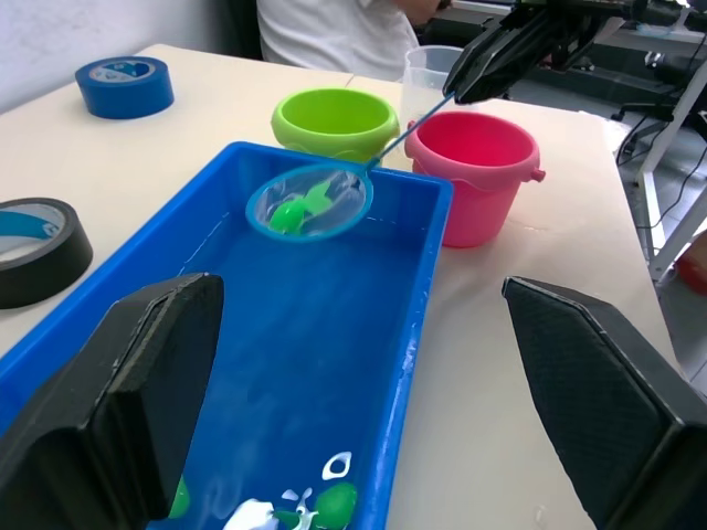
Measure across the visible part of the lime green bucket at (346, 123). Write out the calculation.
Real span: about 10.9 cm
Edges: (274, 111), (397, 133)
Span in the image = sqrt((397 - 274)^2 + (133 - 111)^2) = 125 px
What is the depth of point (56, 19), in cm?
66.9
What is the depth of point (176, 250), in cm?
30.7
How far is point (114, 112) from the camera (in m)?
0.564
